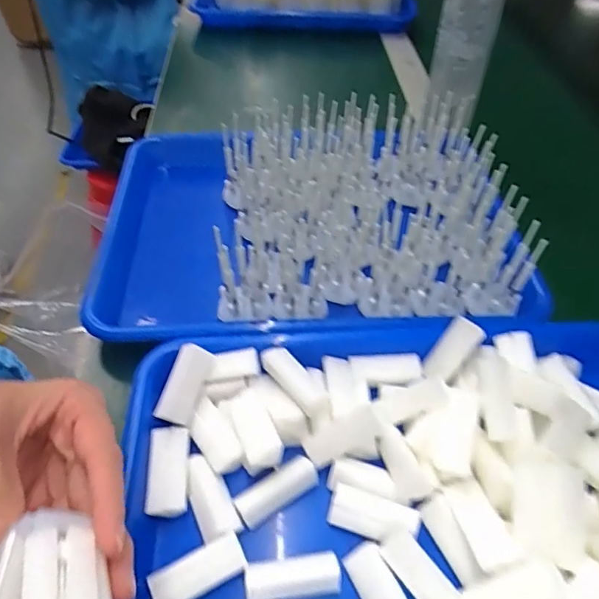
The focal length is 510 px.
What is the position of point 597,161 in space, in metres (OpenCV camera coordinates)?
(0.750, -0.346, 1.273)

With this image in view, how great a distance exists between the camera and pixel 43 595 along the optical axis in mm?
166

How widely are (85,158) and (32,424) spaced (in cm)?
83.6

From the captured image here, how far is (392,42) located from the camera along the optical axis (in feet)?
2.263

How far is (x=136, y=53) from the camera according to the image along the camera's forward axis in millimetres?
1081

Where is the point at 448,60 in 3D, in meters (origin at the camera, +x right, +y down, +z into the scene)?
(0.143, -0.230, 0.489)

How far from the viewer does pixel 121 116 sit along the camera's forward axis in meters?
1.009

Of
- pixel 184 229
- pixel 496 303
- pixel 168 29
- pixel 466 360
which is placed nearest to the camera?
pixel 466 360

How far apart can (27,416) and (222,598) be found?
12.6 centimetres

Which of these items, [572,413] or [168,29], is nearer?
[572,413]

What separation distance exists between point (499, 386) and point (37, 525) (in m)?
0.235

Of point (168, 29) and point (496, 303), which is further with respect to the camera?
point (168, 29)

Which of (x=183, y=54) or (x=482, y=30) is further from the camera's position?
(x=183, y=54)

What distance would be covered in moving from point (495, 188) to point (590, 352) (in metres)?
0.143

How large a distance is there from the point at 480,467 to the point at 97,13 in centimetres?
120.3

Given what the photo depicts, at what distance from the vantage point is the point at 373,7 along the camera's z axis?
2.364 feet

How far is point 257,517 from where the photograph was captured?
277 millimetres

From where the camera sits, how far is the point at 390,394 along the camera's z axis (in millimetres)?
311

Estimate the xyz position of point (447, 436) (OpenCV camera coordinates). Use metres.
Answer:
(0.083, 0.077, 0.288)

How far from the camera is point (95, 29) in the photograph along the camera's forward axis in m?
1.111

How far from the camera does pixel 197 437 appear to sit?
297 millimetres

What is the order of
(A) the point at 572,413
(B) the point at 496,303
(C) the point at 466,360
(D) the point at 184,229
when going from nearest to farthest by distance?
(A) the point at 572,413, (C) the point at 466,360, (B) the point at 496,303, (D) the point at 184,229

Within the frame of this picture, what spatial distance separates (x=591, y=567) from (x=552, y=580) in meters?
0.021
